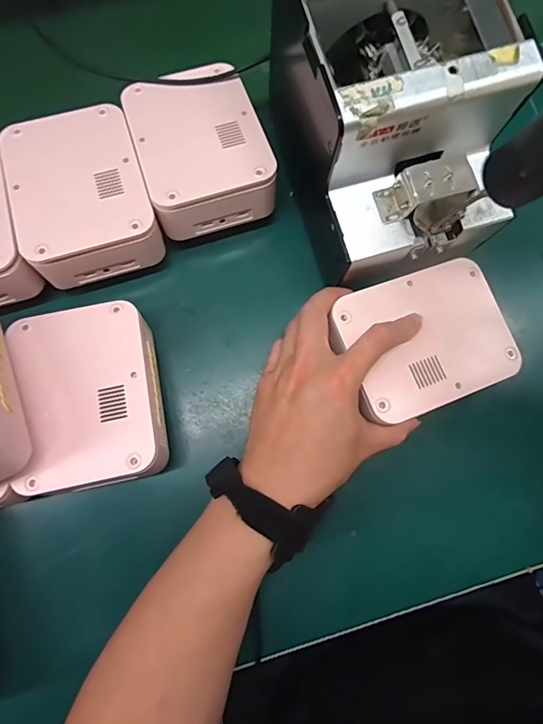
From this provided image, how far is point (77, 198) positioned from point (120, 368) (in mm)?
133

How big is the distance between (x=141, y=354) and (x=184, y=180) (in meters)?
0.133

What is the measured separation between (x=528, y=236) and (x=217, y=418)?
0.328m

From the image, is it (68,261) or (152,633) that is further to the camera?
(68,261)

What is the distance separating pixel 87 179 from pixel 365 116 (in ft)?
0.687

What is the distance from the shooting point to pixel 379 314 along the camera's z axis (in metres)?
0.314

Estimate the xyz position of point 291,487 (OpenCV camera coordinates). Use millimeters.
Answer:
(12, 77, 265)

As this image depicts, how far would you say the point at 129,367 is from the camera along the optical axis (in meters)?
0.305

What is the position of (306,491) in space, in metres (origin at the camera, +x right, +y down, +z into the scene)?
(0.021, 0.080, 0.267)

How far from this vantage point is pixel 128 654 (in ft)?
0.852

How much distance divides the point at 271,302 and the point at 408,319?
0.121 m

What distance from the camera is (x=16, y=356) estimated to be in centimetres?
30.4

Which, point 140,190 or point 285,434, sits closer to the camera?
point 285,434

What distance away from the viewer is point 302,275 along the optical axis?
37.5 cm

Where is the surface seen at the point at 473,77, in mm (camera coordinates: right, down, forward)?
(114, -160, 242)

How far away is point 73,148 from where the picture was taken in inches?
13.12

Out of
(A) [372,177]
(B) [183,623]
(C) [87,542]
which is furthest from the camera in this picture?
(C) [87,542]

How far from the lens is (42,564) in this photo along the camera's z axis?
1.138 feet

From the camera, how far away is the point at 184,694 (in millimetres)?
248

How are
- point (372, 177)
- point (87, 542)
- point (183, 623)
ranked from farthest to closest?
point (87, 542)
point (372, 177)
point (183, 623)

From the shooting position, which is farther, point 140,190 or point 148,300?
point 148,300

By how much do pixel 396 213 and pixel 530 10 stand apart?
0.501 metres

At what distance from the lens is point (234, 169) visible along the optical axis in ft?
1.059
